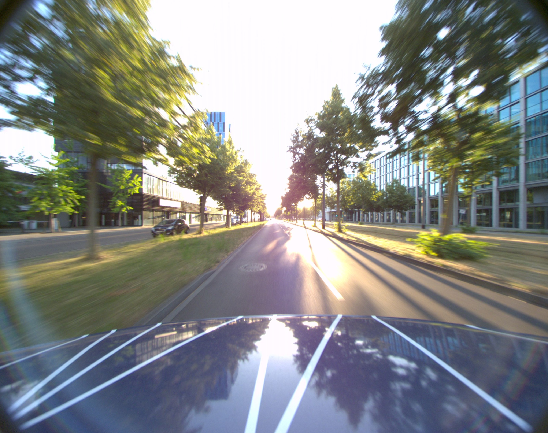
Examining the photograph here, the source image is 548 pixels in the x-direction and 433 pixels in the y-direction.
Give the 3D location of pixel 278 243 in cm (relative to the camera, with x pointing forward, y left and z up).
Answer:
(1256, -19, -164)

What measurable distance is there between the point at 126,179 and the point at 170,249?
21696 mm

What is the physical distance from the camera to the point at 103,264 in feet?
21.2

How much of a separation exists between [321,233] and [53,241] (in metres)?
20.0

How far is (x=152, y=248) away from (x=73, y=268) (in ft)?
11.3

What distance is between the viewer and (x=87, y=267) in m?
6.04

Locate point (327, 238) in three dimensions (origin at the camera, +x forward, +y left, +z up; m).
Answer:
(14.40, -3.94, -1.51)

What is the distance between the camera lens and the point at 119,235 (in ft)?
57.7

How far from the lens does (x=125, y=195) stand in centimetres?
2597

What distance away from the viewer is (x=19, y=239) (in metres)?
13.4

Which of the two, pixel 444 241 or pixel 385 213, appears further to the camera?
pixel 385 213

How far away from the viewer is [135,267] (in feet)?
19.5

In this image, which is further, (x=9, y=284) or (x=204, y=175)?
(x=204, y=175)

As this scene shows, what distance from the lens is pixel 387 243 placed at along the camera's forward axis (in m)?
10.9

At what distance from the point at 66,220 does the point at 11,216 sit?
35.0 feet

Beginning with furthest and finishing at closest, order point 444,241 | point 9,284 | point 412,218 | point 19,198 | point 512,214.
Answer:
point 412,218, point 512,214, point 19,198, point 444,241, point 9,284

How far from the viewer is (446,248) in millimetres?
6380

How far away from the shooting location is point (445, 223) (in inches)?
250

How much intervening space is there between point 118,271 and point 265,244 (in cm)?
717

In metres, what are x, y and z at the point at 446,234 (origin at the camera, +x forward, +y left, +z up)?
(6.40, -5.70, -0.53)

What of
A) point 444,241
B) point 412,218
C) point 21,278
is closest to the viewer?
point 21,278

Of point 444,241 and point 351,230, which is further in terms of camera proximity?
point 351,230

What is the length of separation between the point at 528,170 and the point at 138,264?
52.1 m
